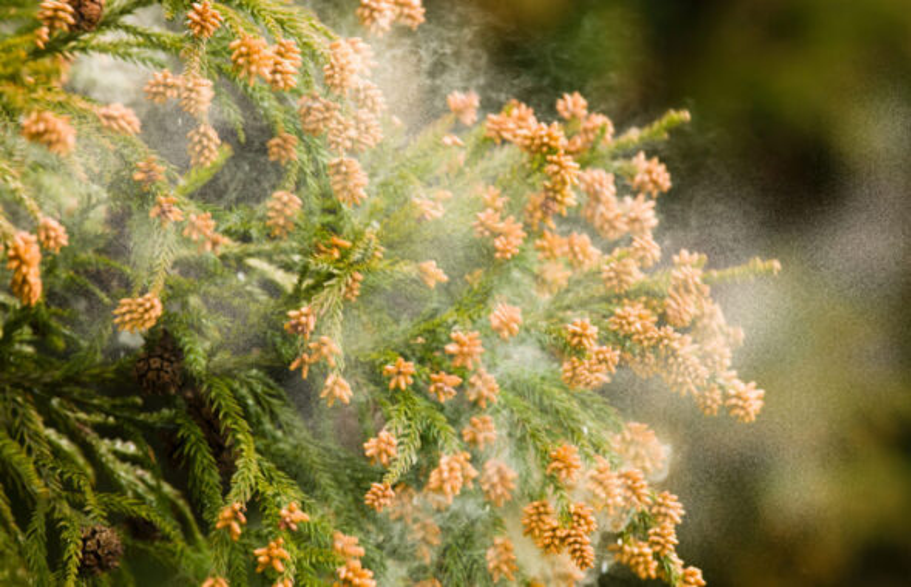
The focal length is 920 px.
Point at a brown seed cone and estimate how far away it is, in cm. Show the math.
Location: (161, 366)
Endpoints: (153, 393), (169, 332)
Apparent size = sqrt((169 - 153)**2 + (393 - 332)**2) = 63 px
Real size ~ 2.2 cm
Distance = focal length * real size / apparent size = 920 * 2.2 / 63 = 32.1 cm
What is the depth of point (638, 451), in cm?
34.5
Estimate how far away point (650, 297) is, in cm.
33.9
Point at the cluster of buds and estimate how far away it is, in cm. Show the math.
Location: (346, 64)
Endpoints: (332, 90), (360, 39)
Apparent size = sqrt((360 - 332)**2 + (90 - 39)**2) = 58 px
Real size ~ 1.9 cm
Distance = focal length * real size / apparent size = 920 * 1.9 / 58 = 30.1 cm
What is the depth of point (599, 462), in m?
0.316
